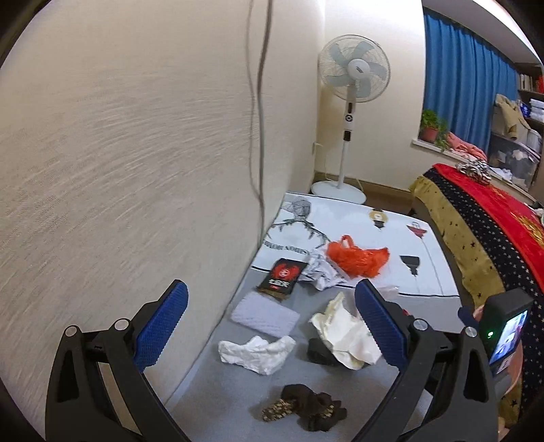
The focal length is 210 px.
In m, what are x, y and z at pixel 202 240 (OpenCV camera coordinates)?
(-0.079, 0.021, 0.227)

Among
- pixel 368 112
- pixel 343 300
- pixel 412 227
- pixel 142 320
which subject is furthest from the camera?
pixel 368 112

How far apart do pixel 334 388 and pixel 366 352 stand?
0.226 ft

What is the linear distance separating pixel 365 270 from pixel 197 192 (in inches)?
13.08

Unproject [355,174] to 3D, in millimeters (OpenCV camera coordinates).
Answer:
(653, -376, 1532)

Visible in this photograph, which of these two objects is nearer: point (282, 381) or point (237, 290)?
point (282, 381)

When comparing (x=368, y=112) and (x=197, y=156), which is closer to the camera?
(x=197, y=156)

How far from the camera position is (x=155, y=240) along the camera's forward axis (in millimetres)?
151

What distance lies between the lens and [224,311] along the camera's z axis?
0.318 metres

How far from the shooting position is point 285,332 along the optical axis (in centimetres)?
26.7

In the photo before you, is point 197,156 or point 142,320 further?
point 197,156

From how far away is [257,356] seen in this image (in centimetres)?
22.8

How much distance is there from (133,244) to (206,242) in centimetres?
11.2

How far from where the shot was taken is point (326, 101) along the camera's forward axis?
4.244ft

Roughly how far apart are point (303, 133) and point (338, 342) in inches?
29.77

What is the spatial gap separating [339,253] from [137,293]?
350mm

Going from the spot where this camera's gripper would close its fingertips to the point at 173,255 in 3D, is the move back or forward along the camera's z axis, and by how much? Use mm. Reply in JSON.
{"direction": "forward", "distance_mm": 46}

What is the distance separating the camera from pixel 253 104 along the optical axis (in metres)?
0.278

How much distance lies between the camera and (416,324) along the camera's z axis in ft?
0.205

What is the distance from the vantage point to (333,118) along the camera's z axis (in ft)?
4.430

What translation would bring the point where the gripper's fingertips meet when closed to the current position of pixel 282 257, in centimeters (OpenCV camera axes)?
(2.0, 3.7, 29.3)

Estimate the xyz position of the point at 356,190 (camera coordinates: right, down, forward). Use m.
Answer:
(0.604, -0.229, 1.421)

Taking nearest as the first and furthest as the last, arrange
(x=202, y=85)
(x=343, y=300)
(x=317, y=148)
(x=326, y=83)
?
(x=202, y=85), (x=343, y=300), (x=326, y=83), (x=317, y=148)

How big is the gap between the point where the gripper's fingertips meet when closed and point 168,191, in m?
0.108

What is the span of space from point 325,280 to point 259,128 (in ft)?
0.916

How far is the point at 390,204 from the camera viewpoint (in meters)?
1.398

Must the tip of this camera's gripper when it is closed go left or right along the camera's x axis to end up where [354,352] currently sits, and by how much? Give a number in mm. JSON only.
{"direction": "right", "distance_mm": 111}
